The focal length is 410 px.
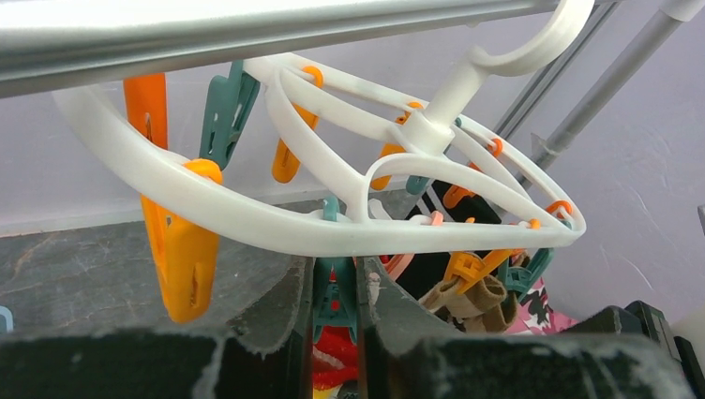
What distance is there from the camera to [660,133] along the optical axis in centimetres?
61.5

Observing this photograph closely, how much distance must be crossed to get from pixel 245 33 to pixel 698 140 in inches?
27.88

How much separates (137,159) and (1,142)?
54.6 cm

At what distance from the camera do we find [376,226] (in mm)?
123

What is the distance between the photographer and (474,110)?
0.78 metres

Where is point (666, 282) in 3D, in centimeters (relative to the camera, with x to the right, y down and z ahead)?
(48.4, 12.8, 63.1)

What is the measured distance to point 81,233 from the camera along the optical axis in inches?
22.97

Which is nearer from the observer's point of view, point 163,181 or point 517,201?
point 163,181

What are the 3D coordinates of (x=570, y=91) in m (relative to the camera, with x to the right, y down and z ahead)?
(0.388, -0.193, 0.728)

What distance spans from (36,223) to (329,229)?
64.3cm

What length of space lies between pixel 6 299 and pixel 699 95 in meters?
0.97

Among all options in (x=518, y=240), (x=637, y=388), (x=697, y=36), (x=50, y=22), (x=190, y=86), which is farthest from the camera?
(x=697, y=36)

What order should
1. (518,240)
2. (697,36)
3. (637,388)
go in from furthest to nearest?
(697,36) > (518,240) > (637,388)

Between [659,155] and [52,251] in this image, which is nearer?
[52,251]

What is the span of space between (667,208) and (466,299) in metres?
0.55

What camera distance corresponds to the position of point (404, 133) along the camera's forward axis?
0.19m

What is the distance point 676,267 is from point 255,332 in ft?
2.45

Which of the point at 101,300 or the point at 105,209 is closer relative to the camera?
the point at 101,300

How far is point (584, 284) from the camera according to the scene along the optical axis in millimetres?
746

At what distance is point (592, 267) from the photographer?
730mm

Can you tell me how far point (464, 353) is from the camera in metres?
0.03

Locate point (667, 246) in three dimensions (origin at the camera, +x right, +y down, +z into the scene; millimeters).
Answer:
(481, 72, 624)

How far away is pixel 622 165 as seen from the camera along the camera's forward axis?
667 mm
